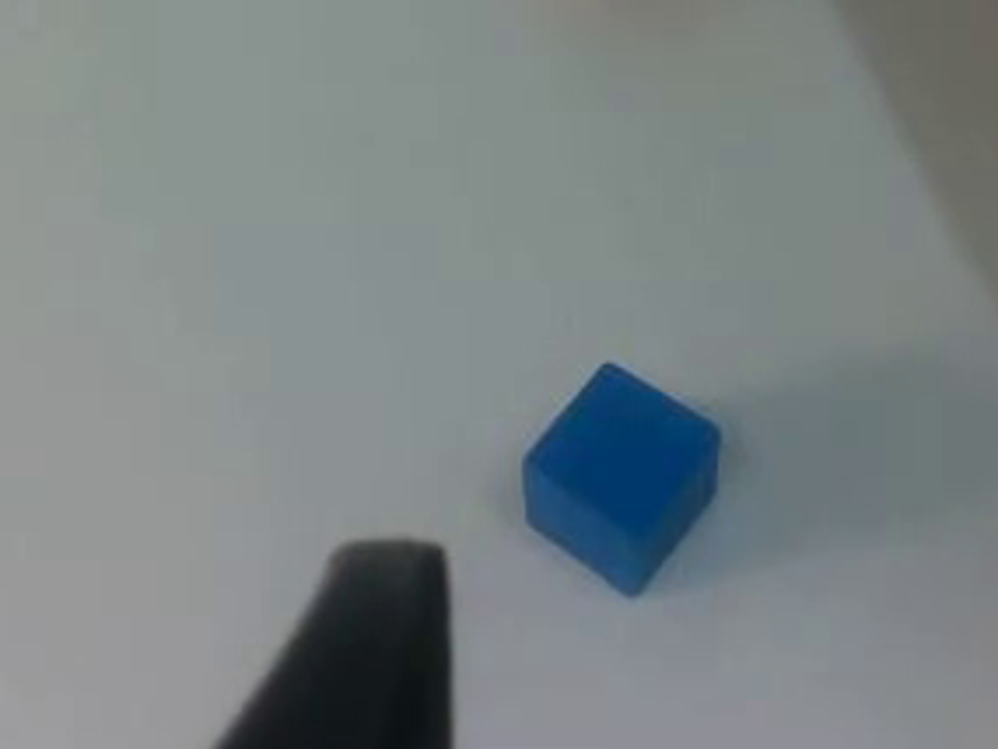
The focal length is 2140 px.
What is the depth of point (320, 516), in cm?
44.6
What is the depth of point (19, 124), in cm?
51.9
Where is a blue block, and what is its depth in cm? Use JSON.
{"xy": [621, 474], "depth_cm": 41.8}
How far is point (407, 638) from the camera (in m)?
0.132
